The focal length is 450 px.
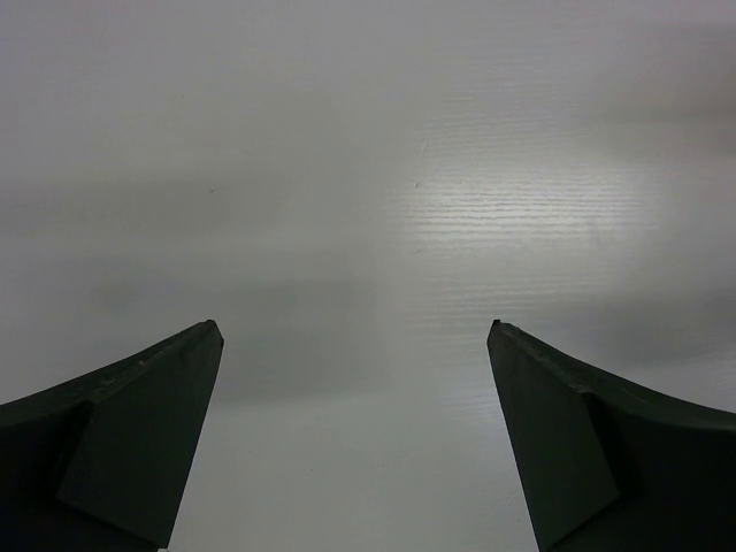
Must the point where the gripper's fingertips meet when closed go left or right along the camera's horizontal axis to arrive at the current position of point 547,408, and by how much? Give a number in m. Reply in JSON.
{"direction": "right", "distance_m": 0.046}

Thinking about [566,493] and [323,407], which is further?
[323,407]

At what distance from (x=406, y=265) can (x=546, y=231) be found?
3.48 inches

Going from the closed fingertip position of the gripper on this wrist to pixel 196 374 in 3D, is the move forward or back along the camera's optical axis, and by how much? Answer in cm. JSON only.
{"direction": "back", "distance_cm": 1.8}

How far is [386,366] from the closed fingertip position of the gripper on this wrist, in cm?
13.5

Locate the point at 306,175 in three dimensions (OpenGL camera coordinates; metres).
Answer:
(-0.038, 0.059, -0.261)

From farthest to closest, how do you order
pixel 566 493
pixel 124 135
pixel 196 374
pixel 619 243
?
pixel 619 243 → pixel 124 135 → pixel 196 374 → pixel 566 493

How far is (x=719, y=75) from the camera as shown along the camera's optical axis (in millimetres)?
269

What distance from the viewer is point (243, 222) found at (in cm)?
26.2

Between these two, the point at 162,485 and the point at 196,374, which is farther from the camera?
the point at 196,374

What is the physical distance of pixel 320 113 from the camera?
0.845 ft

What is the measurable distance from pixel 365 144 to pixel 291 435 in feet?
0.60

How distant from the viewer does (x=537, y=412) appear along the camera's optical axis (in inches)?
4.24

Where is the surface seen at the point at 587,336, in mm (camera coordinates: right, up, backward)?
(136, -38, -284)

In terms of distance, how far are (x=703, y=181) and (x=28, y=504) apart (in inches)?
13.56

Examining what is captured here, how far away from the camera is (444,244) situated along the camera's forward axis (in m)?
0.27

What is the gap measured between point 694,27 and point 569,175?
0.11 m

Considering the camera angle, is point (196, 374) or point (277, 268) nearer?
point (196, 374)

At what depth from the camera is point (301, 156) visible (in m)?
0.26

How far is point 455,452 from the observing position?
0.29 m

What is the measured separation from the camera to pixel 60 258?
25.7cm

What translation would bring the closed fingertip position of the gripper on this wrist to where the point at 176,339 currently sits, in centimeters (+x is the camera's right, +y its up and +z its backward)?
(-4.8, 0.1, 2.4)

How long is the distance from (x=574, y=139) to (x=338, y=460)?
0.802 ft

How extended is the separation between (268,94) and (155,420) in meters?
0.20

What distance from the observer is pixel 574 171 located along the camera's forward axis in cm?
27.1

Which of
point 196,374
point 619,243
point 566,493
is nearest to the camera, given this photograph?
point 566,493

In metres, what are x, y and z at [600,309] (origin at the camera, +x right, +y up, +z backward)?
(0.144, -0.021, -0.283)
